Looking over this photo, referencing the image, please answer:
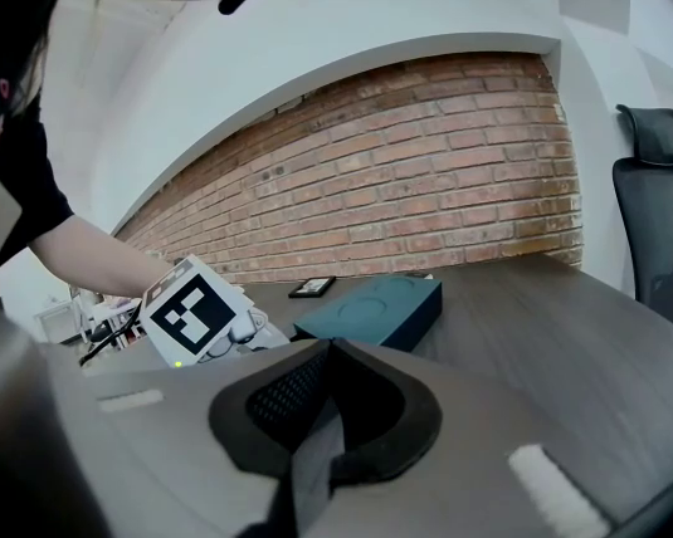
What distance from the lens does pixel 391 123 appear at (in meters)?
0.470

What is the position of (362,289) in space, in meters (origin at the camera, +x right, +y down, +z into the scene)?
(0.053, 0.042, 0.382)

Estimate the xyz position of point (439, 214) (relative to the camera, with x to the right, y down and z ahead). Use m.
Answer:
(0.311, -0.159, 0.516)

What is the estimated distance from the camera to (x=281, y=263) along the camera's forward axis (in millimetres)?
756

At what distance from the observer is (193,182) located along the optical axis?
2.647 ft

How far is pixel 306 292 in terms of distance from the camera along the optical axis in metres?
0.590

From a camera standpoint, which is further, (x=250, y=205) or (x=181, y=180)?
(x=181, y=180)

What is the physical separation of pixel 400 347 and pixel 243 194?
795 mm

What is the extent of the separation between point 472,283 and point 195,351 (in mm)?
544

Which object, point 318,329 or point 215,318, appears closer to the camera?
point 215,318

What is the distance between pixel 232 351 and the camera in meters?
0.175

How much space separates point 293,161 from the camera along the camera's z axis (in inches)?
23.90

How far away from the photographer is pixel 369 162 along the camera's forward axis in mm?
533

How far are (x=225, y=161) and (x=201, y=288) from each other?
0.840 metres

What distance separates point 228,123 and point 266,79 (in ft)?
0.741

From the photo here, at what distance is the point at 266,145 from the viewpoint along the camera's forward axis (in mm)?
618

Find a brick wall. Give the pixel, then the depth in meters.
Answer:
(429,167), 0.482 meters

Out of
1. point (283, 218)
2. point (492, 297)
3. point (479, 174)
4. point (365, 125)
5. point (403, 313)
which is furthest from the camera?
point (283, 218)
